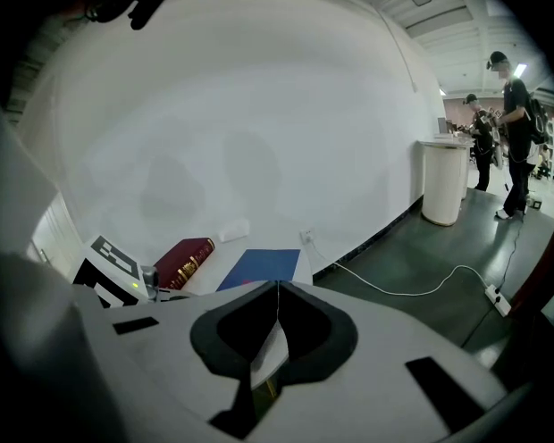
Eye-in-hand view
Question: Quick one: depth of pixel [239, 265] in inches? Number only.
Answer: 12.1

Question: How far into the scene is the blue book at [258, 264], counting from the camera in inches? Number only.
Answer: 11.6

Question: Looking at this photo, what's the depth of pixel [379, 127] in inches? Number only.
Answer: 26.7

